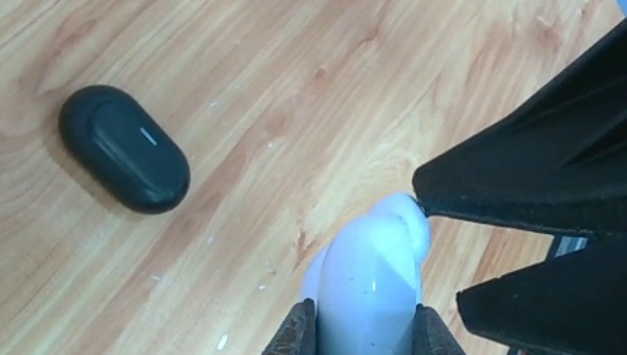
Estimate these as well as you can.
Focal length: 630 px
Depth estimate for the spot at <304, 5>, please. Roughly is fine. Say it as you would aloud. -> Forty-one centimetres.
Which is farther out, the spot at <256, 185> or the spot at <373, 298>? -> The spot at <256, 185>.
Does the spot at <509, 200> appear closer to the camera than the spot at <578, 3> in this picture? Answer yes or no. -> Yes.
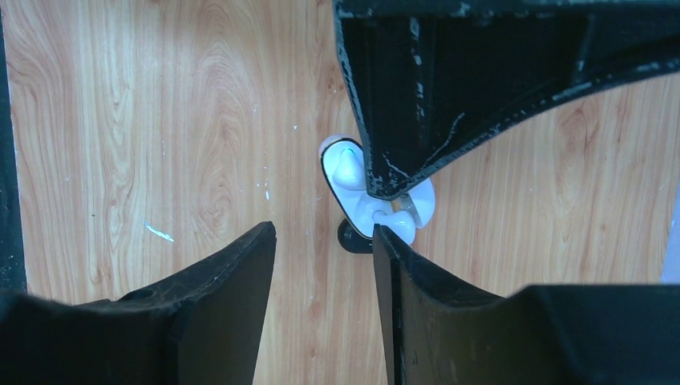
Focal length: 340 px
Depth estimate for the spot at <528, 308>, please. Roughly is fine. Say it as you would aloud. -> Three centimetres.
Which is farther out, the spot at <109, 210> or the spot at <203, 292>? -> The spot at <109, 210>.
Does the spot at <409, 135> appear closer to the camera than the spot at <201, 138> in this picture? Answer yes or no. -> Yes.
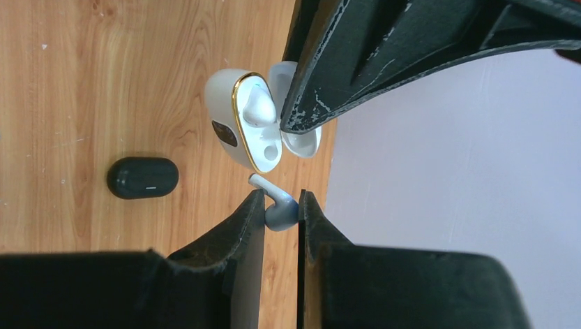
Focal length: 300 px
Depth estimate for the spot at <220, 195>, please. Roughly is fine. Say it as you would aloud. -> Thirty-eight centimetres.
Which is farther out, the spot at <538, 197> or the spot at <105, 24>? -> The spot at <538, 197>.
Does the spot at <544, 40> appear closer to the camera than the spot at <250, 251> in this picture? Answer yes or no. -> No.
